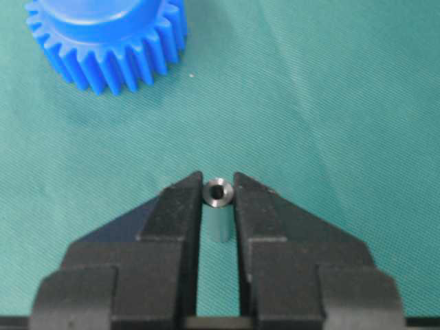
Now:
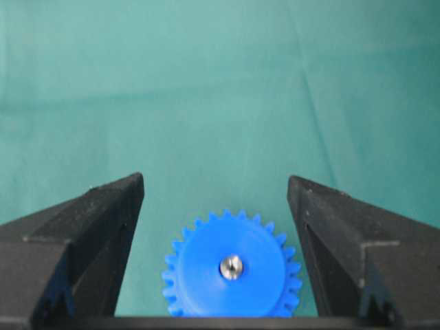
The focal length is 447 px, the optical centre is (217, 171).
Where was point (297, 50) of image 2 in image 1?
out of view
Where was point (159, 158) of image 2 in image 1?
out of view
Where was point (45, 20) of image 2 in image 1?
out of view
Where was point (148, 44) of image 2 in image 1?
out of view
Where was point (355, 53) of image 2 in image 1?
out of view
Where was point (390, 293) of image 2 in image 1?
on the gripper
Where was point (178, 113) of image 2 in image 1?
out of view
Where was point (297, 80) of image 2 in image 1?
out of view
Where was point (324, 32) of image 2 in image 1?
out of view
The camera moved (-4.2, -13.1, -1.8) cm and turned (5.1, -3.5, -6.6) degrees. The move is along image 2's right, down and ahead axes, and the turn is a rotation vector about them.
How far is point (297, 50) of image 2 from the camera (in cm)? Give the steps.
Match in image 1: out of view, so can't triangulate
Depth ≈ 36.7 cm
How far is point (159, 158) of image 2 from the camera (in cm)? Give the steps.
Match in image 1: out of view, so can't triangulate
Depth ≈ 32.5 cm
